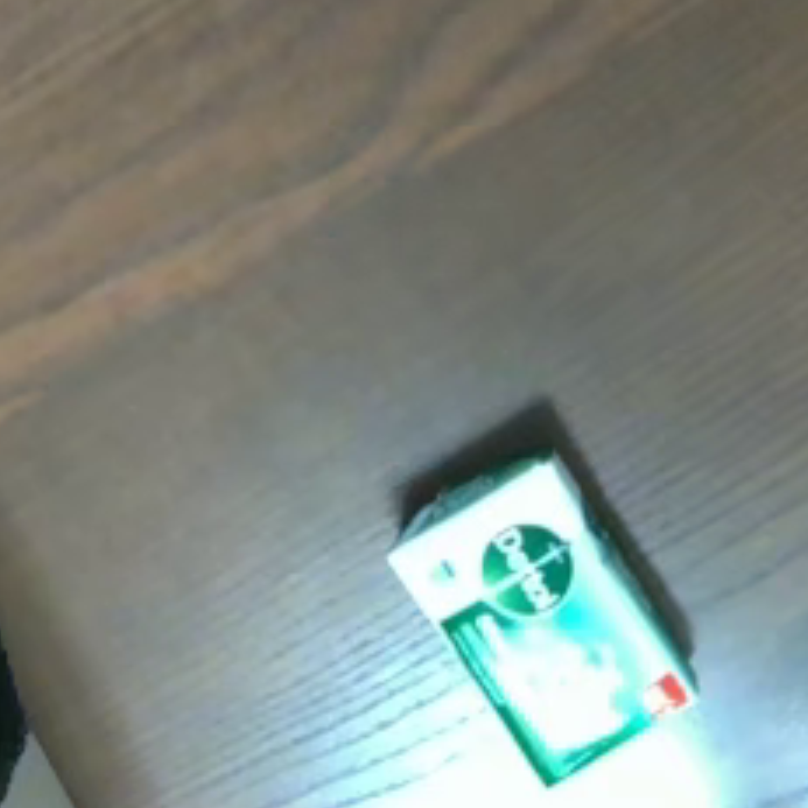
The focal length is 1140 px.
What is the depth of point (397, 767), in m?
0.36
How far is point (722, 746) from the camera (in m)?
0.36
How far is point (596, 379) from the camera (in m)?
0.35
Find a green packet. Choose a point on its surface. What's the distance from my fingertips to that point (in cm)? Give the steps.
Where the fingertips would meet: pixel (540, 719), depth ≈ 9.5 cm
Green packet: pixel (508, 568), depth ≈ 32.7 cm
Forward = object depth − fingertip depth = 32.7 − 9.5 = 23.2 cm
Right of the fingertips ≈ -0.9 cm
Down from the fingertips ≈ 4.2 cm
Total distance = √(forward² + right² + down²) = √(23.2² + (-0.9)² + 4.2²) = 23.6 cm
